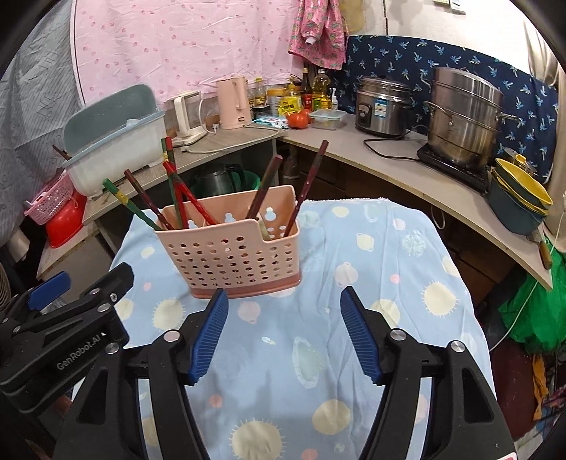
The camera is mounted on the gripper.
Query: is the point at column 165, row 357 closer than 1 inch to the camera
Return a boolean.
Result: False
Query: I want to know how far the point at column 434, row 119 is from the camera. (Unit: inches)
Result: 20.4 inches.
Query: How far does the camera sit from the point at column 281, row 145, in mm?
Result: 893 millimetres.
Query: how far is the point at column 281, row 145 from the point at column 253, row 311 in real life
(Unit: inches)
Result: 30.5 inches.
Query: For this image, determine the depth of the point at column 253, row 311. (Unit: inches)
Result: 12.3 inches.
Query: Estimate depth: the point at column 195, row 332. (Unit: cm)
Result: 7.8 centimetres.
